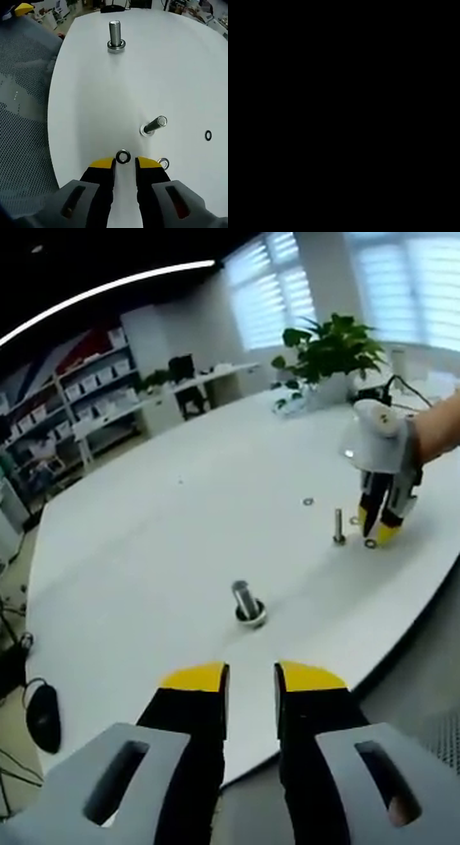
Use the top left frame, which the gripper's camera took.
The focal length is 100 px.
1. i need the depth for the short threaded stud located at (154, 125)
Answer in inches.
3.4 in
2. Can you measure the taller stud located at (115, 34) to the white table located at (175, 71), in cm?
13.5 cm
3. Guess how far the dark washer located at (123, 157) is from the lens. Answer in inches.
5.0 in
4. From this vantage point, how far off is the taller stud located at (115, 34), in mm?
139 mm
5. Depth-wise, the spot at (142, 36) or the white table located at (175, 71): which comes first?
the white table located at (175, 71)
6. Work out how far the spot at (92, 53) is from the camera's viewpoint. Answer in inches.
7.4 in
